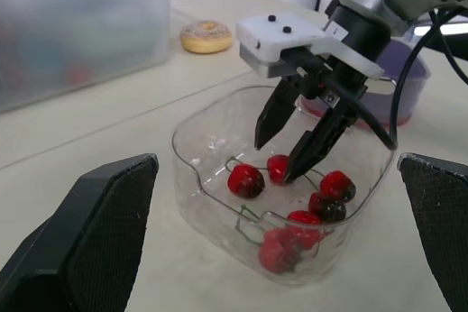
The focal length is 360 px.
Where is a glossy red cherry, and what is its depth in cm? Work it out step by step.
Location: (337, 186)
Opposite edges: (321, 181), (356, 189)
Apparent size = √((356 − 321)² + (189 − 181)²) = 36 px
Actual size ≈ 3.1 cm
Distance = focal length × actual size / apparent size = 360 × 3.1 / 36 = 31.0 cm
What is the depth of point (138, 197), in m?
0.085
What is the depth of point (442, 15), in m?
0.252
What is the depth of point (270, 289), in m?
0.253
